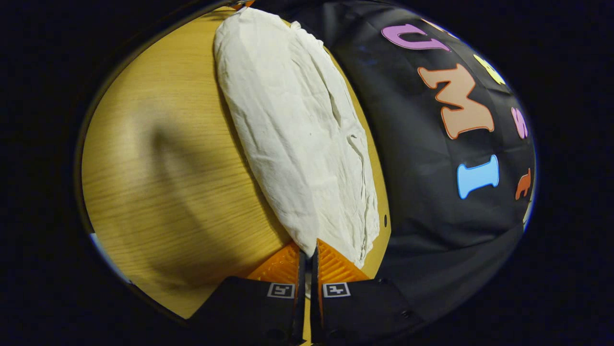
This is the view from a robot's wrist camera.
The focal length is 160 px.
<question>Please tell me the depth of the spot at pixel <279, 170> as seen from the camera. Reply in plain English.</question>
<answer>The distance between the lens and the spot at pixel <279, 170> is 12.1 cm.</answer>
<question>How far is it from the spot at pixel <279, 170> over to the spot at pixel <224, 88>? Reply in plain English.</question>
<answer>Taking depth into account, the spot at pixel <279, 170> and the spot at pixel <224, 88> are 9.4 cm apart.</answer>
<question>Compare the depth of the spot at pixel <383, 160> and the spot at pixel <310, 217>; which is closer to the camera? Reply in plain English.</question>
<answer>Between the spot at pixel <383, 160> and the spot at pixel <310, 217>, the one more in the foreground is the spot at pixel <310, 217>.</answer>
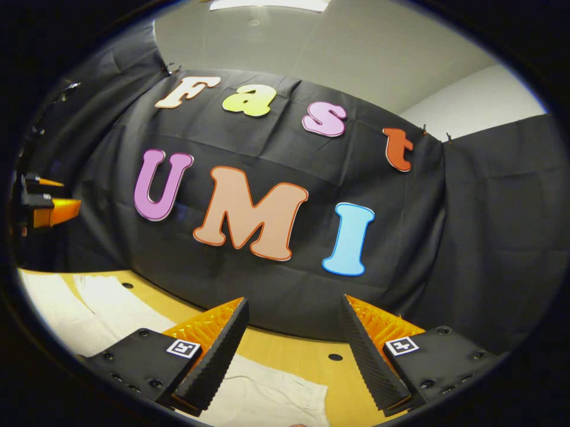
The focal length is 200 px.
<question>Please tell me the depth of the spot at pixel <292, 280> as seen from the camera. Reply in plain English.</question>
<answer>The distance between the lens and the spot at pixel <292, 280> is 62.5 cm.</answer>
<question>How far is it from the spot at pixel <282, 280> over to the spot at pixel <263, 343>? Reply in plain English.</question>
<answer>Taking depth into account, the spot at pixel <282, 280> and the spot at pixel <263, 343> are 28.2 cm apart.</answer>
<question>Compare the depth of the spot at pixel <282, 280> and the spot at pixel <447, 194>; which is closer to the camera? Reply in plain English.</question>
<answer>Between the spot at pixel <282, 280> and the spot at pixel <447, 194>, the one more in the foreground is the spot at pixel <282, 280>.</answer>
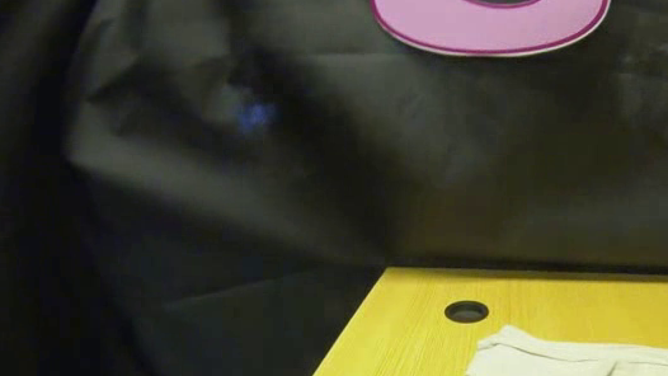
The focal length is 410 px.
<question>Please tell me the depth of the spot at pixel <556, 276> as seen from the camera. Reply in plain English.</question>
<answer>The distance between the lens and the spot at pixel <556, 276> is 51.0 cm.</answer>
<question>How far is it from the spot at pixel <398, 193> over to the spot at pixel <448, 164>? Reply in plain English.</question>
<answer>Taking depth into account, the spot at pixel <398, 193> and the spot at pixel <448, 164> are 8.1 cm apart.</answer>
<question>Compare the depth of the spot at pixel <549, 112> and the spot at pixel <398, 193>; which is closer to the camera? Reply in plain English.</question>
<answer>Between the spot at pixel <549, 112> and the spot at pixel <398, 193>, the one more in the foreground is the spot at pixel <549, 112>.</answer>
